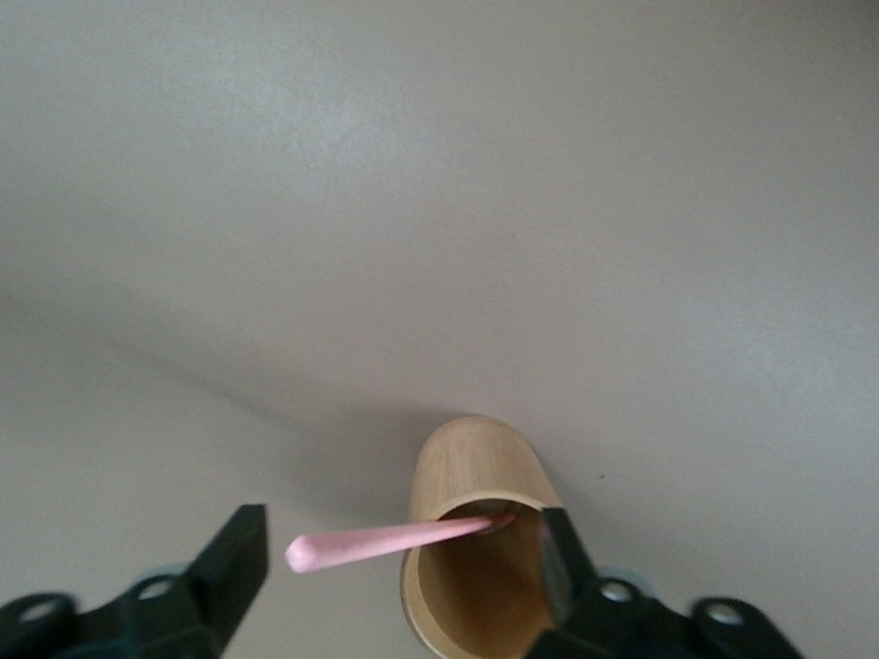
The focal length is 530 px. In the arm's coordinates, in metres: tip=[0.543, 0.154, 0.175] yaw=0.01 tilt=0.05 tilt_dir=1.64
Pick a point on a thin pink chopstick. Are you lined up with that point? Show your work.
Thin pink chopstick: pixel (322, 549)
Going straight down, the gripper lands at: (424, 406)
Offset right in the image ≈ -0.020 m
Offset up in the image ≈ 0.005 m (as if seen from straight overhead; perspective puts the point's pixel below the landing spot)
Image right, in the arm's axes = (cos(yaw), sin(yaw)) = (cos(0.01), sin(0.01)) = (1.000, 0.010)
Image up, in the arm's axes = (-sin(yaw), cos(yaw)) = (-0.010, 1.000)
Move = offset right · image right + offset up · image up = -0.020 · (1.000, 0.010) + 0.005 · (-0.010, 1.000) = (-0.020, 0.005) m
Target = tip + move = (0.543, 0.154) + (-0.020, 0.005) = (0.523, 0.159) m
Length of the move = √((-0.020)² + 0.005²) = 0.021 m
Lined up (within 0.02 m)? 0.021 ≥ 0.02, so no
